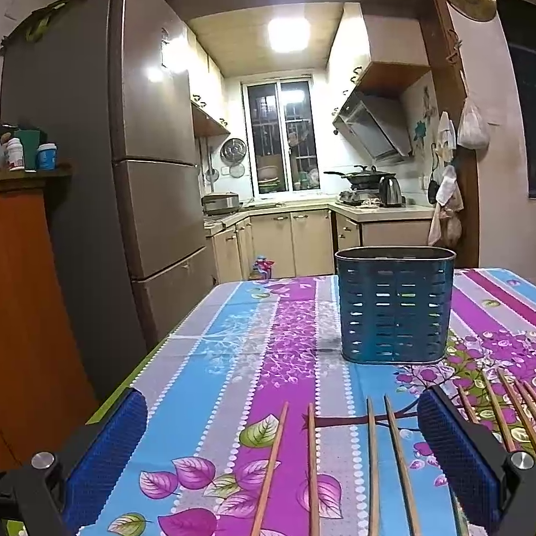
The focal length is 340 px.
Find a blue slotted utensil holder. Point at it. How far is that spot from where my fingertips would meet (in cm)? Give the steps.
Where the fingertips would meet: pixel (279, 378), depth ~ 13.1 cm
Blue slotted utensil holder: pixel (394, 306), depth ~ 39.9 cm
Forward = object depth - fingertip depth = 39.9 - 13.1 = 26.8 cm
Right of the fingertips ~ 14.2 cm
Down from the fingertips ~ -1.6 cm
Straight-line distance = sqrt(forward**2 + right**2 + down**2) = sqrt(26.8**2 + 14.2**2 + (-1.6)**2) = 30.4 cm
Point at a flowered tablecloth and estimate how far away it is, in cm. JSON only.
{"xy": [227, 356], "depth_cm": 49.5}
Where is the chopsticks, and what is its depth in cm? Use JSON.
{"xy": [314, 498], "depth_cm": 23.4}
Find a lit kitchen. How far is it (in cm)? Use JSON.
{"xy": [292, 181], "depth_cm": 361.7}
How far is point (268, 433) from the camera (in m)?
0.325
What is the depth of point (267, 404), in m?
0.372
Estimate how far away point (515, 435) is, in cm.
25.0
